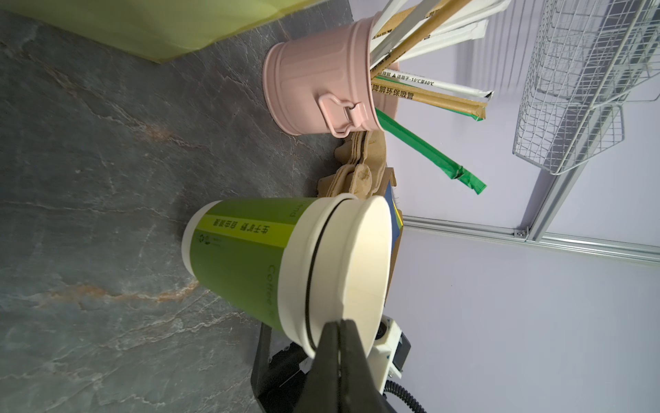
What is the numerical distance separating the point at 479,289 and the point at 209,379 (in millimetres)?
736

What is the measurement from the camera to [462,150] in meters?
0.575

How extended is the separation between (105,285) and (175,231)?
4.8 cm

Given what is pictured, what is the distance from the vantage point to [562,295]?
2.046 feet

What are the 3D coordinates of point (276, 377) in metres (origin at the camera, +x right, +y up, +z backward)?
(-0.056, -0.157, -0.224)

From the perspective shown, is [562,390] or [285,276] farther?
[562,390]

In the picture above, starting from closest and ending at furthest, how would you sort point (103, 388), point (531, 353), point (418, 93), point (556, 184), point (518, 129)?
point (103, 388), point (418, 93), point (518, 129), point (556, 184), point (531, 353)

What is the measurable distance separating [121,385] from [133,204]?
11.3 centimetres

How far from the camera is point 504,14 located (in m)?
0.362

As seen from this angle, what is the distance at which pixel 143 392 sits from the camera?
16.7 centimetres

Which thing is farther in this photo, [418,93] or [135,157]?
[418,93]

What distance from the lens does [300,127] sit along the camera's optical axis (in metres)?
0.252

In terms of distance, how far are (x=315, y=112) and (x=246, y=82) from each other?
6.9 centimetres

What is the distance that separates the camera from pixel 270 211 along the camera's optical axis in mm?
128

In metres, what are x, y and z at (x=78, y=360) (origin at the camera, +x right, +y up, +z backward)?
(-0.150, -0.086, -0.136)

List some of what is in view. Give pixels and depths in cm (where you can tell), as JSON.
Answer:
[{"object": "takeout coffee cup", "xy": [356, 257]}, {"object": "green paper cup", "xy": [242, 257], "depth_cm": 12.1}]

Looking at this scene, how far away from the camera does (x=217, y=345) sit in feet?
0.711

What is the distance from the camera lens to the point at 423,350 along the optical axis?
0.655 metres
